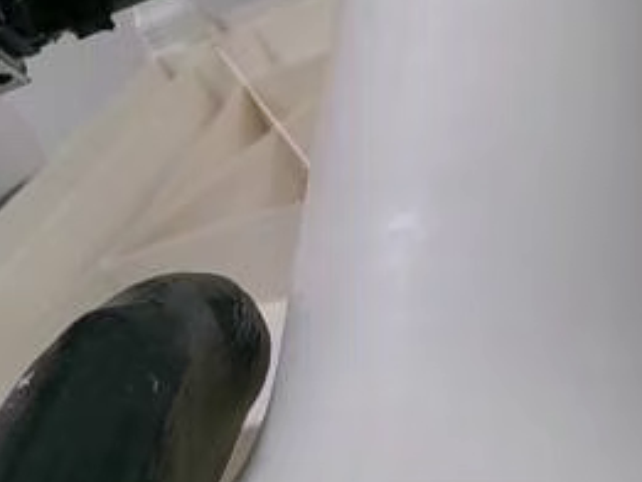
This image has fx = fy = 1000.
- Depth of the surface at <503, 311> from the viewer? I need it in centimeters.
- 7.1 cm
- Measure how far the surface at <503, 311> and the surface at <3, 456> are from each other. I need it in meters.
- 0.035 m
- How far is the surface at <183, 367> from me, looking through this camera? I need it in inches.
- 3.0 in
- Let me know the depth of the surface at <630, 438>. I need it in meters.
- 0.065 m
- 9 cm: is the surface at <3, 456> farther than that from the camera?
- nope
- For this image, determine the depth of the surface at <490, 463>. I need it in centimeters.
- 6.3 cm
